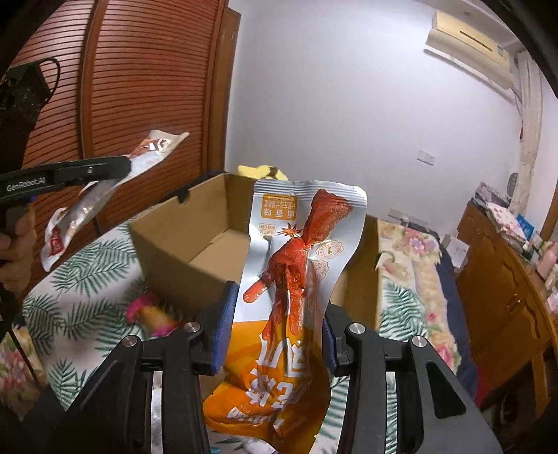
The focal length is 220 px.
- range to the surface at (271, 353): 8.8 cm
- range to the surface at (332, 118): 165.7 cm
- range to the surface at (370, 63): 126.1 cm
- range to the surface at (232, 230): 46.9 cm
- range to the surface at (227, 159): 227.3 cm
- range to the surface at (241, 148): 215.4 cm
